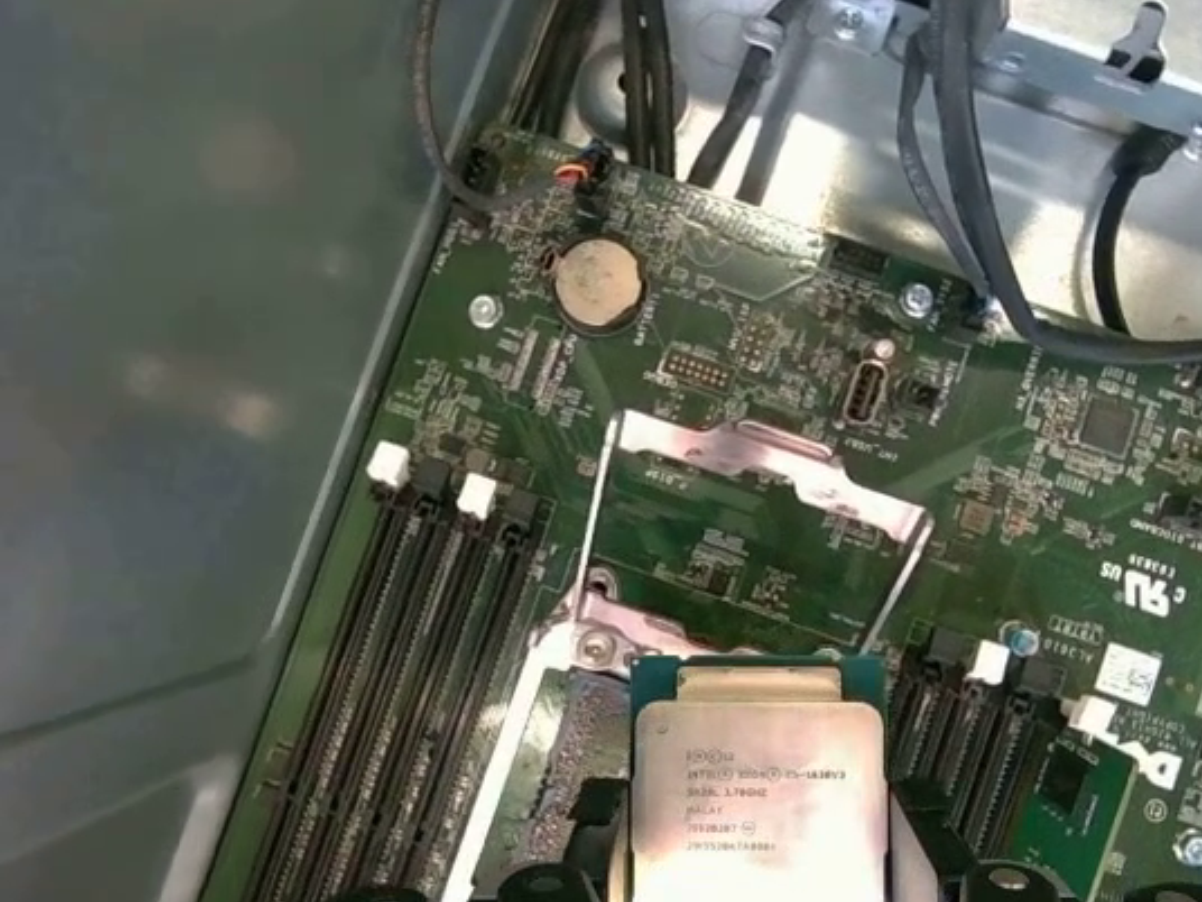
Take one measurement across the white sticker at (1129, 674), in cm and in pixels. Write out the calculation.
True size ≈ 1.3 cm
Opposite edges: (1101, 666), (1155, 682)
Size in the image = √((1155 − 1101)² + (682 − 666)²) = 56 px
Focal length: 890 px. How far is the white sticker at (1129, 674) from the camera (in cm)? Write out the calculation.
Distance = focal length × true size ÷ size in the image = 890 × 1.3 ÷ 56 = 20.7 cm
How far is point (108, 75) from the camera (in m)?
0.104
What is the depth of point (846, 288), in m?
0.209
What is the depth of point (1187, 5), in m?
0.128
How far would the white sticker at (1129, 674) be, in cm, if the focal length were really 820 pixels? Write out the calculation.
Distance = focal length × true size ÷ size in the image = 820 × 1.3 ÷ 56 = 19.0 cm
